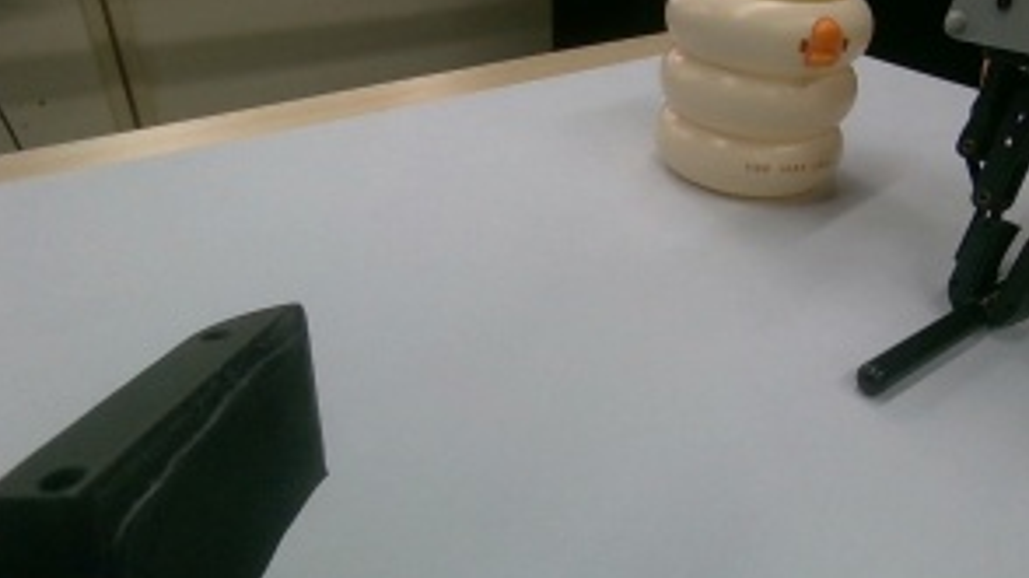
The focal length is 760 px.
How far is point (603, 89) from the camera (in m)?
0.526
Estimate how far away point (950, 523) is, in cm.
22.0
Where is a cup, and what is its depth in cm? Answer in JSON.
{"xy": [768, 36], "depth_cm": 34.3}
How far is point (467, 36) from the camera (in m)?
1.757
